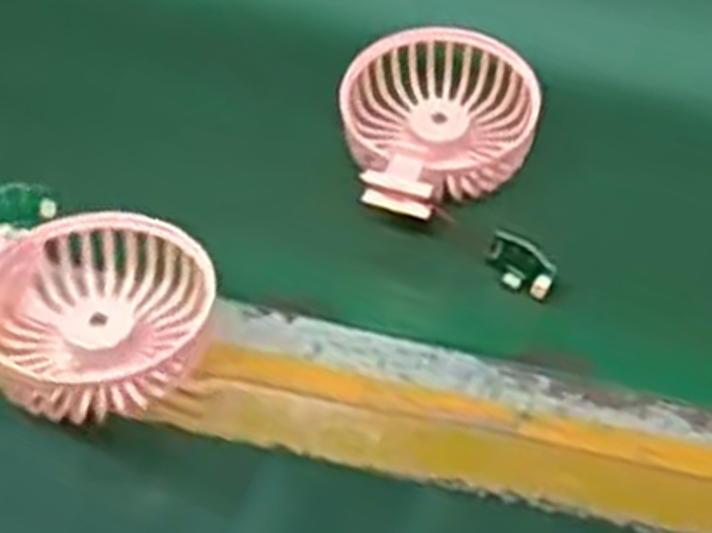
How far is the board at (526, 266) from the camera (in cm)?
55.7
